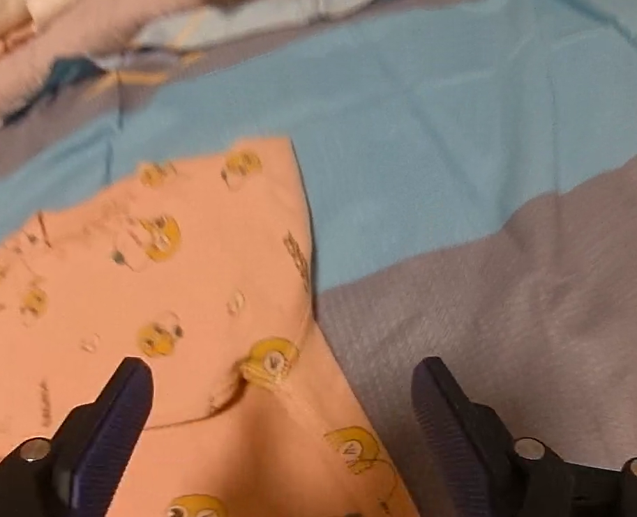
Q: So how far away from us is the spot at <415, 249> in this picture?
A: 21 cm
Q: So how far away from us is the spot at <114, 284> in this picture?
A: 24 cm
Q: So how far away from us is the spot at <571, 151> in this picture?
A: 22 cm
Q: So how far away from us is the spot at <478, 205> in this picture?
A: 22 cm
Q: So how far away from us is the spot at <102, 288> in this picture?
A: 24 cm
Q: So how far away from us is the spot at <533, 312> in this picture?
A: 18 cm
